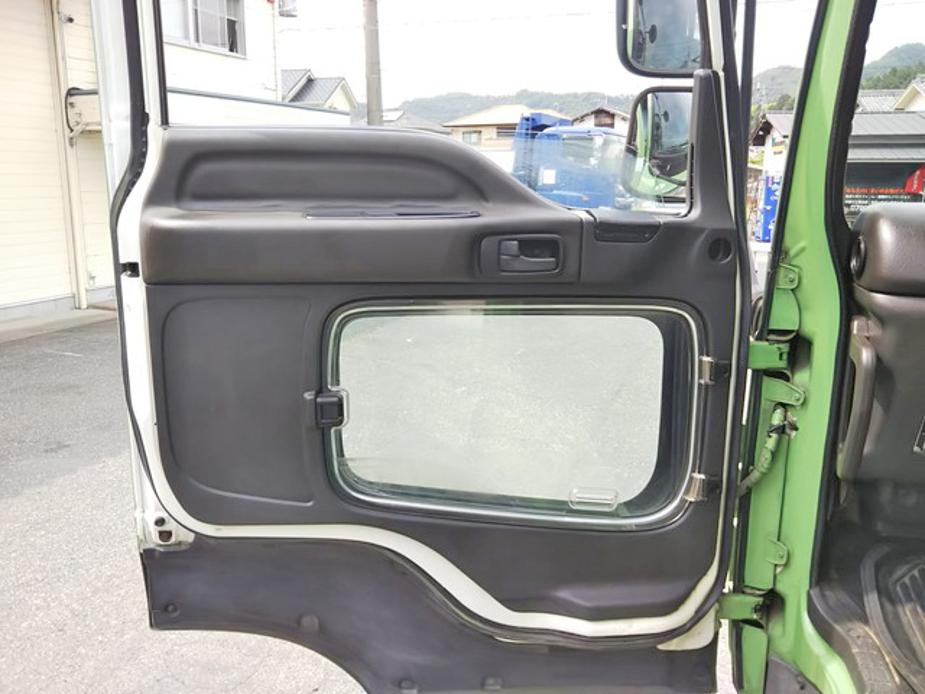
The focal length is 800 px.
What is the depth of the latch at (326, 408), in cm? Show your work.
Opposite edges: (305, 403), (349, 403)
Actual size ≈ 7.0 cm
Size in pixels = 349 - 305 = 44 px
Depth = focal length * actual size / size in pixels = 800 * 7.0 / 44 = 127.3 cm
